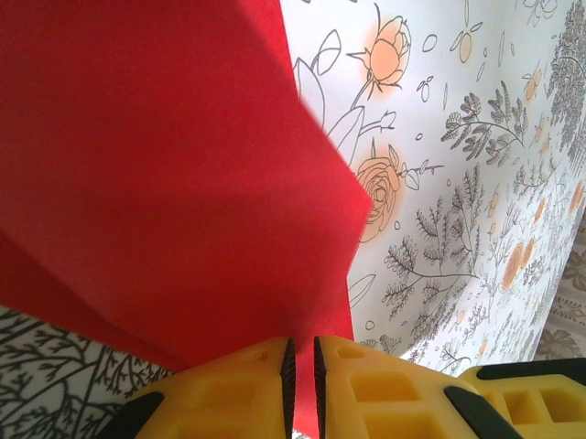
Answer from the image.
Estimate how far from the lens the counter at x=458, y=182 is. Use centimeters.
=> approximately 14.9 centimeters
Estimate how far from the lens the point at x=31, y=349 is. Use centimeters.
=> approximately 5.2 centimeters
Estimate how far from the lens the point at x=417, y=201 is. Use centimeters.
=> approximately 12.7 centimeters
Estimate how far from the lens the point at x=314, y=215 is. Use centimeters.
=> approximately 8.7 centimeters
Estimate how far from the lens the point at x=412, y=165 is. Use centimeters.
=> approximately 11.8 centimeters
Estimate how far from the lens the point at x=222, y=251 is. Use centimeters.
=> approximately 7.1 centimeters
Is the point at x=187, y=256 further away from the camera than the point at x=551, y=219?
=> no
